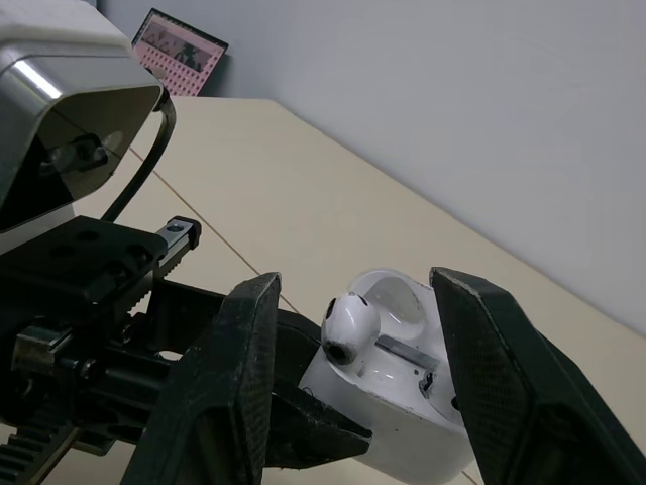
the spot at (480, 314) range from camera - 0.073 m
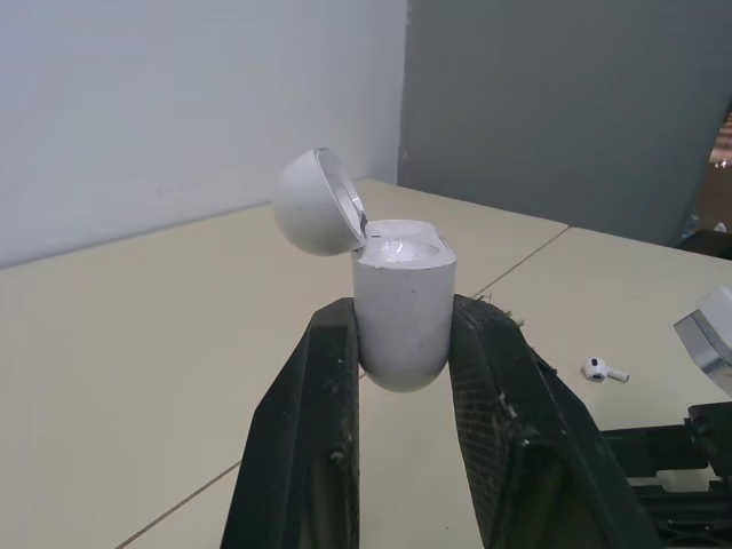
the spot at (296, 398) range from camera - 0.066 m
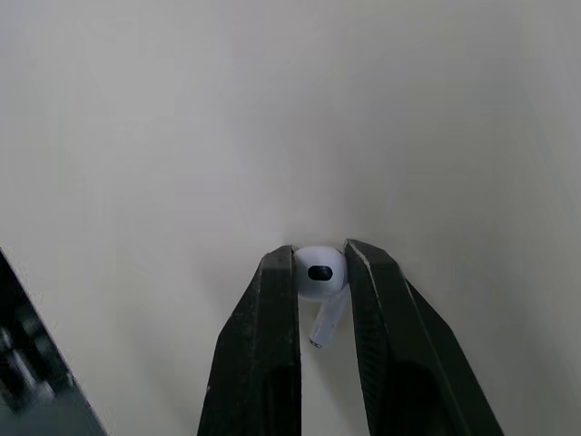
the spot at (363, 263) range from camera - 0.081 m
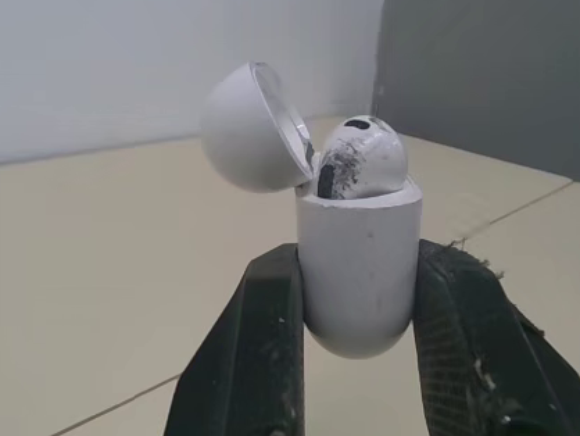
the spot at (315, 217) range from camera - 0.081 m
